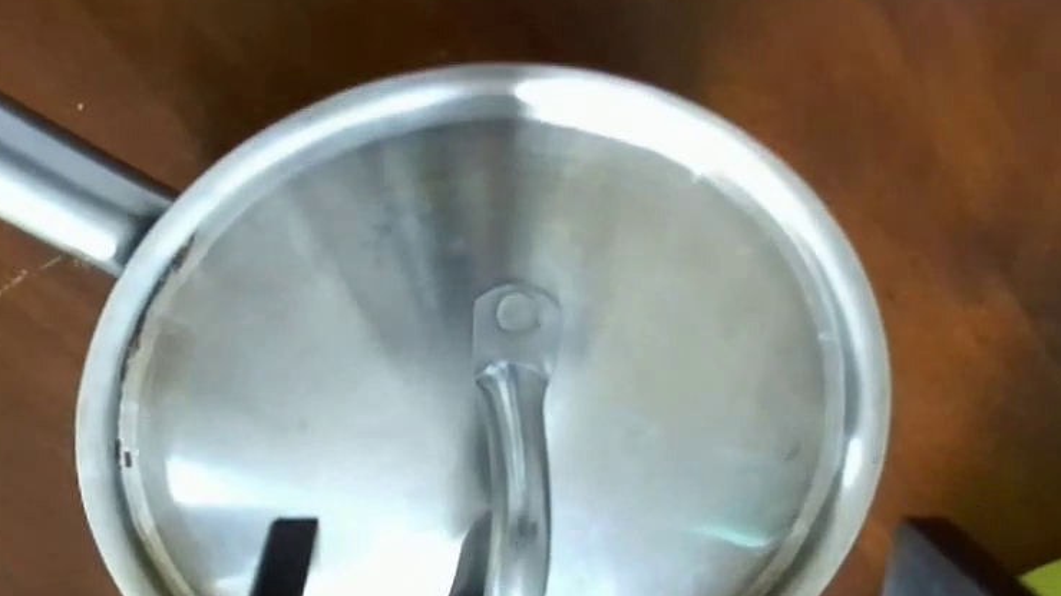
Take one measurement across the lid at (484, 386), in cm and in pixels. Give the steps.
Physical size ≈ 18.5 cm
Edges: (112, 301), (877, 476)
Size in the image = sqrt((877 - 112)^2 + (476 - 301)^2) = 785 px
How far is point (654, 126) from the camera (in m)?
0.213
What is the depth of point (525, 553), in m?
0.212
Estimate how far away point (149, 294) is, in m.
0.227
